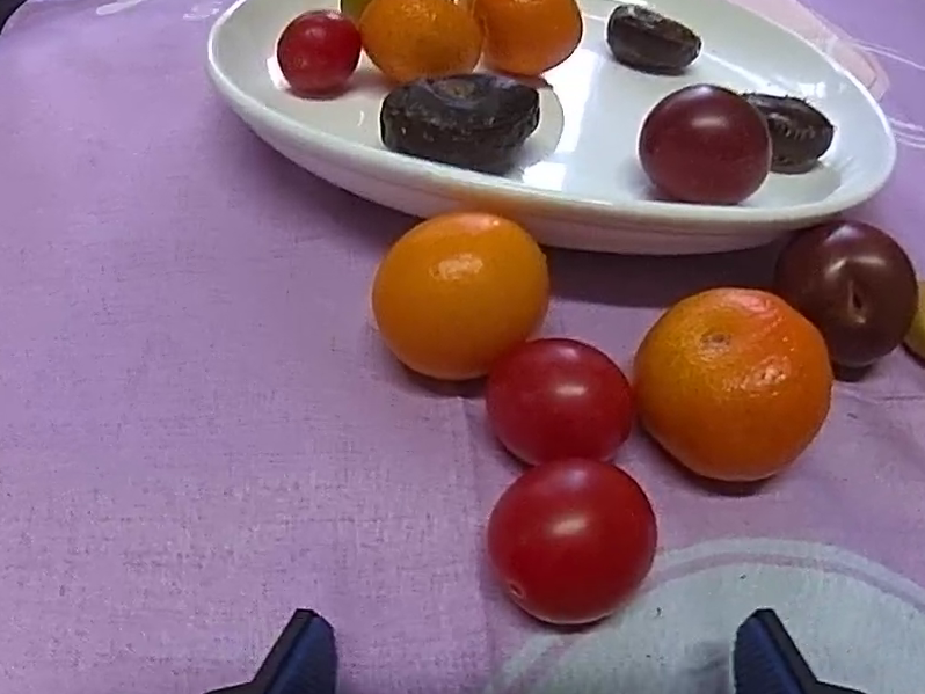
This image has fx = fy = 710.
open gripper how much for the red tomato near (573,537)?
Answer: About 3.0 cm.
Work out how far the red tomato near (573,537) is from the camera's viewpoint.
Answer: About 12.0 cm.
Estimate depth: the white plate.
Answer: About 25.7 cm.
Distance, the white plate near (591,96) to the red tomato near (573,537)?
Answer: About 20.6 cm.
